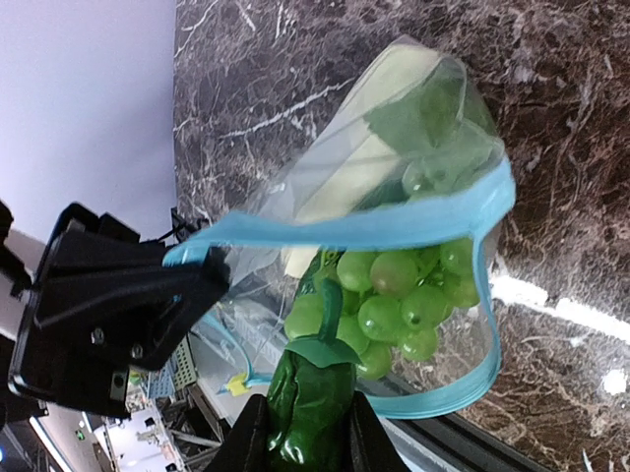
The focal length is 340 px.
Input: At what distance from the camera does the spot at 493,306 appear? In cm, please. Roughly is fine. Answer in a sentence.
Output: From where the picture was taken, the spot at 493,306 is about 19 cm away.
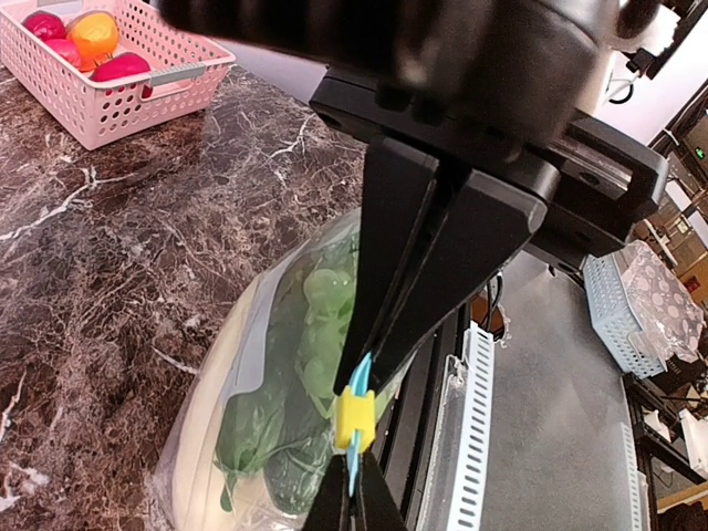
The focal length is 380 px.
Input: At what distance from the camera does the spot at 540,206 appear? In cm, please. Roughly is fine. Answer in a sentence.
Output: From where the picture was taken, the spot at 540,206 is about 8 cm away.
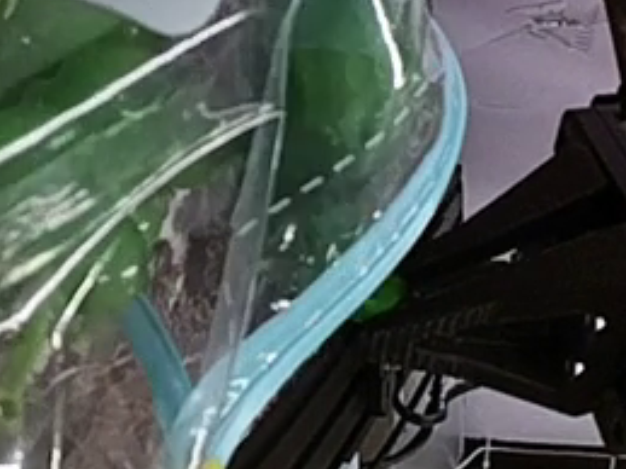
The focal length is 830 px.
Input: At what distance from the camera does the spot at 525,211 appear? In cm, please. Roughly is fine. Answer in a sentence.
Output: From where the picture was taken, the spot at 525,211 is about 23 cm away.
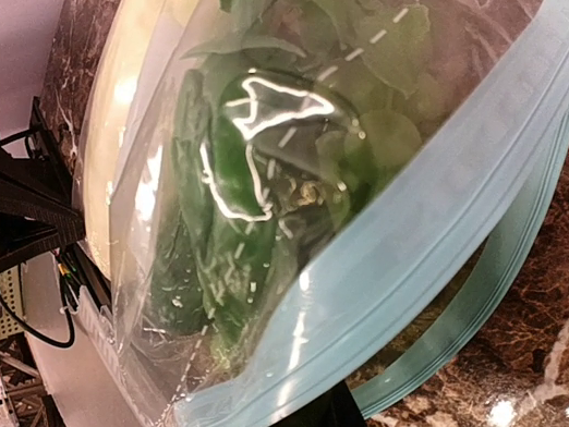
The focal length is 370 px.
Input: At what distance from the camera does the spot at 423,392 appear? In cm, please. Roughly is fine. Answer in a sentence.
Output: From where the picture was taken, the spot at 423,392 is about 12 cm away.
